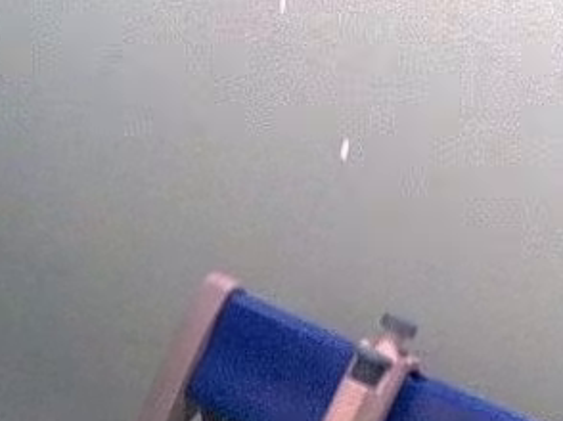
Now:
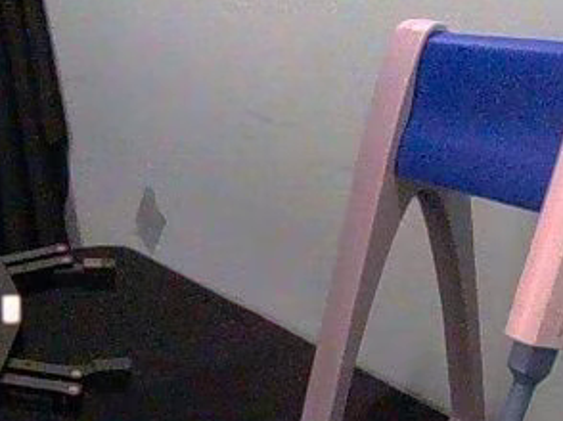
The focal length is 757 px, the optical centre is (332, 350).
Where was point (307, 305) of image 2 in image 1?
out of view
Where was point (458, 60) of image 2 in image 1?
[250, 321]
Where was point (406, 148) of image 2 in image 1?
[200, 377]
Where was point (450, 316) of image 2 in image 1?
out of view
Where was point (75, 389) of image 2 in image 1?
out of view
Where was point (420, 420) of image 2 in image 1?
out of view
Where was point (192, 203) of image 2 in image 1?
out of view
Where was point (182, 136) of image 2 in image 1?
out of view
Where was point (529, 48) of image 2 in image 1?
[305, 331]
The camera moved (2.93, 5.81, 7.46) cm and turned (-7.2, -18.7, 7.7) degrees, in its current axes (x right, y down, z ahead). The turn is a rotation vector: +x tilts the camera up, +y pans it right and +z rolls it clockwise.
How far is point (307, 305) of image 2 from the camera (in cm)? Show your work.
Match in image 1: out of view, so can't triangulate
Estimated depth: about 66.7 cm
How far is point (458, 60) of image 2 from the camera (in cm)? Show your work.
Match in image 1: (250, 321)
Lens distortion: small
Without the rotation = (250, 321) rotated by (7.2, 18.7, -7.7) degrees = (490, 217)
Disparity in y = 217 - 60 = 157 px
Pixels from centre = 217 - 350 = -133 px
Depth = (focal length * move down - pixels from centre * move ahead) / disparity = (757 * 5.81 - (-133) * 7.46) / 157 = (4398.17 - (-992.18)) / 157 = 5390.35 / 157 = 34.3 cm
